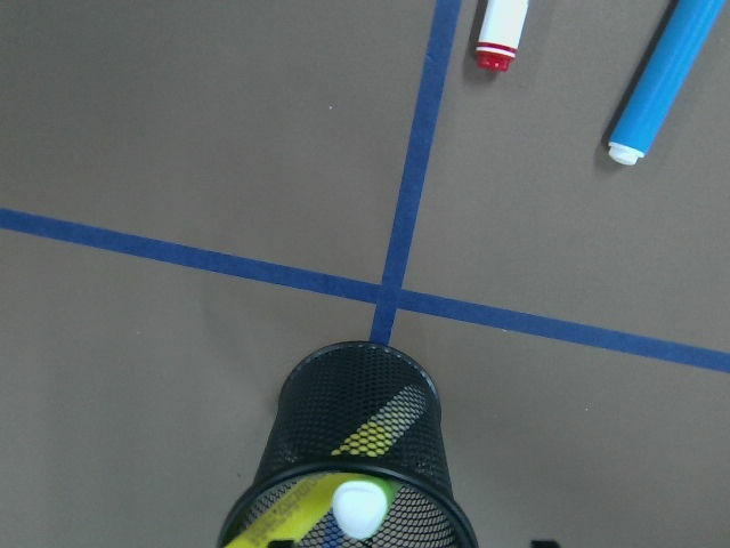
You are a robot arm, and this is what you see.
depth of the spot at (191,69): 22.3 cm
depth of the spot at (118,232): 24.6 cm
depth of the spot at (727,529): 28.1 cm
